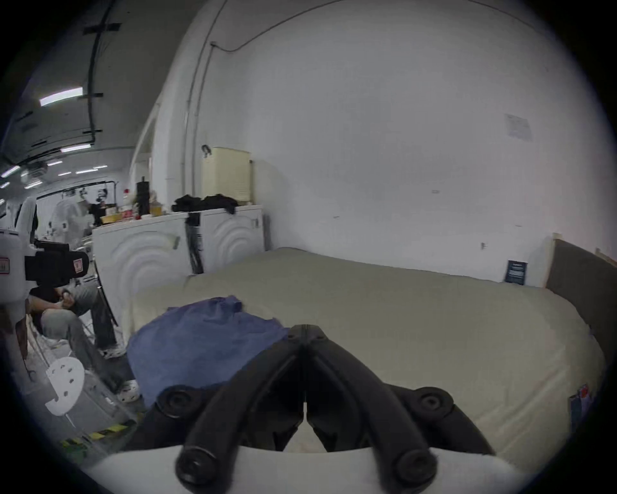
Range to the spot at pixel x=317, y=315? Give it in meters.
~0.560 meters.

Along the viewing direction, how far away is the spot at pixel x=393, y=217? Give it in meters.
~1.029 meters.

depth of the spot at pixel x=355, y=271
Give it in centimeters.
~94.5 centimeters.

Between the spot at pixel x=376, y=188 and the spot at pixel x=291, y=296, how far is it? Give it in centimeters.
~82.0 centimeters.

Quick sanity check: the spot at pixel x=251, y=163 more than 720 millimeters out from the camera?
Yes.

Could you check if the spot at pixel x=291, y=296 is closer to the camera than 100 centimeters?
Yes.

